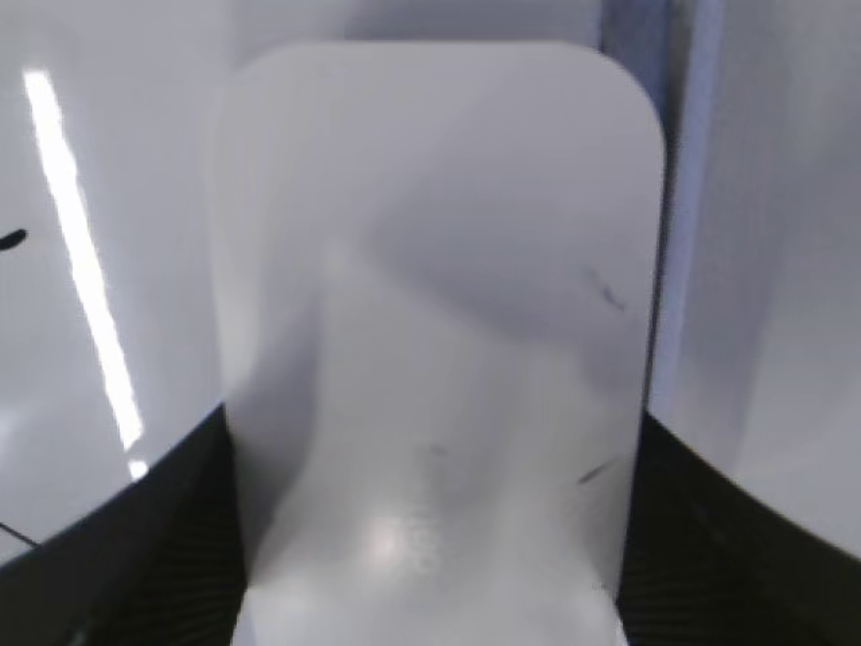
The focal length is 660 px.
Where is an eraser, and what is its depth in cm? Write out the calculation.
Pixel: (437, 338)
Edges: (221, 343), (646, 343)
Apparent size = 646 − 221 = 425 px
Real size ≈ 5.9 cm
Depth = focal length × real size / apparent size = 660 × 5.9 / 425 = 9.2 cm
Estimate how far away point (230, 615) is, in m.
0.098
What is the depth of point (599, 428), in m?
0.094
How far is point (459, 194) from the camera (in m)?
0.085
